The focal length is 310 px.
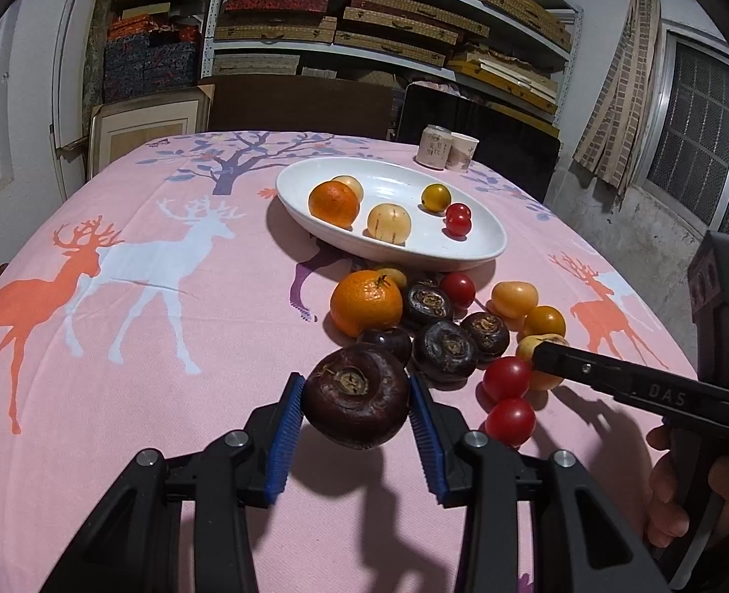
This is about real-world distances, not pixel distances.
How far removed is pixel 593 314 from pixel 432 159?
17.52 inches

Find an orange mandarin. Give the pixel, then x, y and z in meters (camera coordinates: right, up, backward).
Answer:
(333, 203), at (-0.026, 0.081, -0.257)

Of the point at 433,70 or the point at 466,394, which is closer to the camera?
the point at 466,394

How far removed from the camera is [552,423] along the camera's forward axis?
0.556ft

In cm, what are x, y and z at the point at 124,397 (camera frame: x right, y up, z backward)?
(-12.9, -5.4, -12.1)

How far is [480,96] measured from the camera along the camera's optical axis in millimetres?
1323

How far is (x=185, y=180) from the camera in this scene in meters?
0.339

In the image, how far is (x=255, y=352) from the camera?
172mm

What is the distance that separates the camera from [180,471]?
0.206 feet

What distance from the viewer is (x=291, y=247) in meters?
0.266

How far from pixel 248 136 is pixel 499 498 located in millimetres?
702

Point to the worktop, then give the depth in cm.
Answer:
(110,376), 12.6 cm

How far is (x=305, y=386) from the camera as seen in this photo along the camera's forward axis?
112mm

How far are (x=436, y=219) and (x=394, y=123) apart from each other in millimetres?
1198

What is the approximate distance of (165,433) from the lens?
4.57 inches

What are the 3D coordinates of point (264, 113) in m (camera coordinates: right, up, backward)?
(-0.436, 0.821, -1.137)

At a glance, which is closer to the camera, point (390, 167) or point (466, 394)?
point (466, 394)

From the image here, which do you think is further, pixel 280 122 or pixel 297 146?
pixel 280 122

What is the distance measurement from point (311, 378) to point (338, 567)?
0.086 metres

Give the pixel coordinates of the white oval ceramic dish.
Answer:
(479,255)
